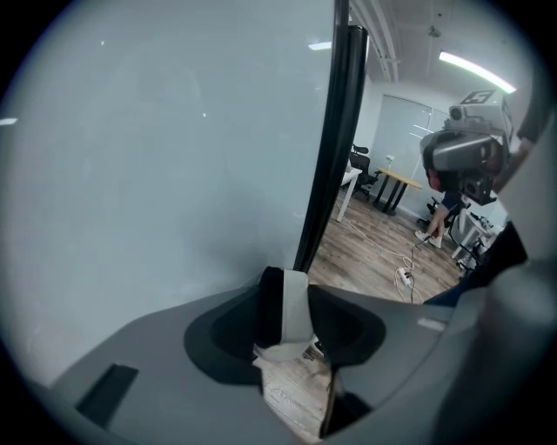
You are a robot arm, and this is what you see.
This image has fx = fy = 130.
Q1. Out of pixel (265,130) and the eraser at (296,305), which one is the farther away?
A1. eraser at (296,305)

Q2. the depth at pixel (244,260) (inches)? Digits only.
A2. 3.7

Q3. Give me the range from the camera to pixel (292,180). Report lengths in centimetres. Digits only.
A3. 9.1

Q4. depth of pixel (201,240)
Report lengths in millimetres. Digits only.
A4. 60

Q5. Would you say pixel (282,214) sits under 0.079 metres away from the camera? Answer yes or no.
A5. no

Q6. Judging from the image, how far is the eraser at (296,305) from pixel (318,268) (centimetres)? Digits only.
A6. 127.6

